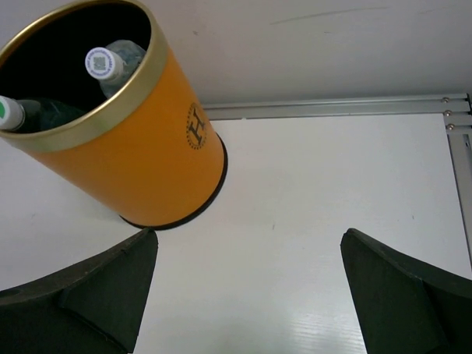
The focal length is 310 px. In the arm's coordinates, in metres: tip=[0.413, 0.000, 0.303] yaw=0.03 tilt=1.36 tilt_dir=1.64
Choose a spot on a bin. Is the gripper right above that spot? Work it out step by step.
Bin: pixel (146, 152)
Going straight down, the gripper lands at: (299, 314)
Error right in the image: about -0.154 m
Error up in the image: about 0.166 m
Image right, in the arm's axes = (cos(yaw), sin(yaw)) = (cos(0.03), sin(0.03)) = (1.000, 0.030)
Image up, in the arm's axes = (-sin(yaw), cos(yaw)) = (-0.030, 1.000)
Move = error right * image right + error up * image up = -0.154 * (1.000, 0.030) + 0.166 * (-0.030, 1.000) = (-0.159, 0.161) m
New position = tip + move = (0.413, 0.000) + (-0.159, 0.161) = (0.254, 0.161) m
Distance to move = sqrt((-0.159)^2 + 0.161^2) = 0.226 m
Lined up (within 0.02 m)? 0.226 >= 0.02, so no
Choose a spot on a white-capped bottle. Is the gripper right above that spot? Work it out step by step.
White-capped bottle: pixel (111, 64)
Going straight down, the gripper lands at: (299, 314)
Error right in the image: about -0.137 m
Error up in the image: about 0.192 m
Image right, in the arm's axes = (cos(yaw), sin(yaw)) = (cos(0.03), sin(0.03)) = (1.000, 0.030)
Image up, in the arm's axes = (-sin(yaw), cos(yaw)) = (-0.030, 1.000)
Move = error right * image right + error up * image up = -0.137 * (1.000, 0.030) + 0.192 * (-0.030, 1.000) = (-0.143, 0.188) m
New position = tip + move = (0.413, 0.000) + (-0.143, 0.188) = (0.270, 0.188) m
Distance to move = sqrt((-0.143)^2 + 0.188^2) = 0.236 m
Lined up (within 0.02 m)? 0.236 >= 0.02, so no
